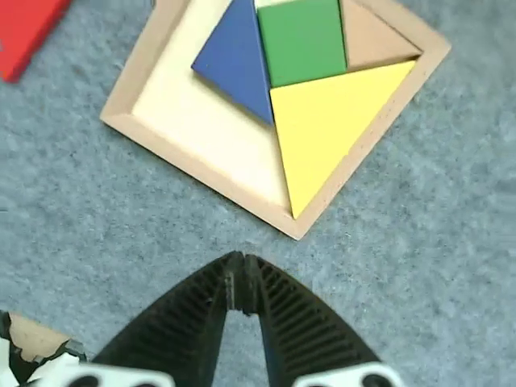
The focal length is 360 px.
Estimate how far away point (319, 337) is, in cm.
8.7
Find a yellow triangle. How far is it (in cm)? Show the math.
Position in the image: (321, 114)
Edge pixels: (285, 86), (356, 140)
Size in pixels = sqrt((356 - 285)^2 + (140 - 86)^2) = 89 px
Actual size ≈ 4.3 cm
Depth = focal length * actual size / size in pixels = 360 * 4.3 / 89 = 17.4 cm
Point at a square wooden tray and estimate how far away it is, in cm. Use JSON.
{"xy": [160, 105], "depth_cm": 18.0}
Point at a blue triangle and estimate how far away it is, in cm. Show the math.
Position in the image: (230, 60)
Edge pixels: (198, 73), (264, 60)
Size in pixels = sqrt((264 - 198)^2 + (73 - 60)^2) = 67 px
Actual size ≈ 3.2 cm
Depth = focal length * actual size / size in pixels = 360 * 3.2 / 67 = 17.2 cm
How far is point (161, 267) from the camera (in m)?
0.21
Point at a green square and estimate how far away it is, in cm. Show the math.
Position in the image: (301, 30)
Edge pixels: (263, 47), (342, 32)
Size in pixels = sqrt((342 - 263)^2 + (47 - 32)^2) = 80 px
Actual size ≈ 3.6 cm
Depth = focal length * actual size / size in pixels = 360 * 3.6 / 80 = 16.2 cm
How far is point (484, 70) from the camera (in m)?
0.17
